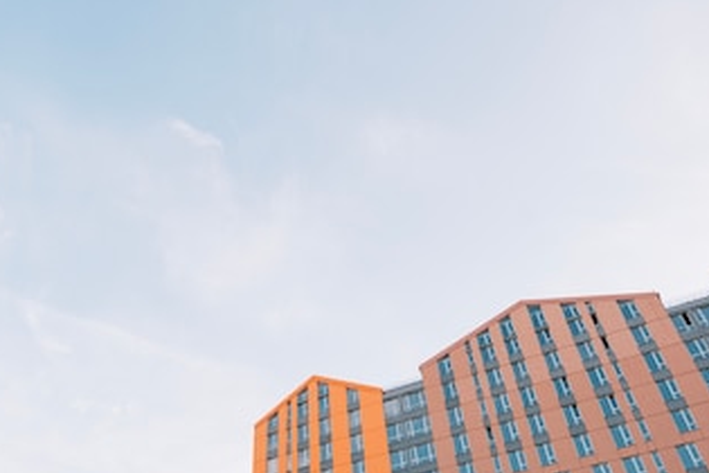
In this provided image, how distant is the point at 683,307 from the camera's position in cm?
6147

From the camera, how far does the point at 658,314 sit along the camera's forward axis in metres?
61.4

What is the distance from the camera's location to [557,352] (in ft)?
205

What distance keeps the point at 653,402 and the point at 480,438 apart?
45.5 feet

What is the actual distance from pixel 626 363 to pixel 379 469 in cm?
2299

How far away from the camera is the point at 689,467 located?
51671mm

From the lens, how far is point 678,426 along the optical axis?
5401 centimetres

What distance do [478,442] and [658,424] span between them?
1402 cm

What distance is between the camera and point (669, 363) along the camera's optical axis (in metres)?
57.8

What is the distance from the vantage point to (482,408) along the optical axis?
6202 centimetres

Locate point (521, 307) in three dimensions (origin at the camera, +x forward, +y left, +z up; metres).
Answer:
(67.20, -15.46, -7.06)

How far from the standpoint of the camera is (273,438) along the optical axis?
228 feet

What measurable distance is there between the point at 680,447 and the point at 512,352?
52.2 ft

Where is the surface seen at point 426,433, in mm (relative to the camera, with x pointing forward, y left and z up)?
(63116, -6414, -18392)

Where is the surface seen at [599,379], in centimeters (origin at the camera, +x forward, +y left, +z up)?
(5902, -2008, -1219)

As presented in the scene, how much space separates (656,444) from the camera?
2108 inches
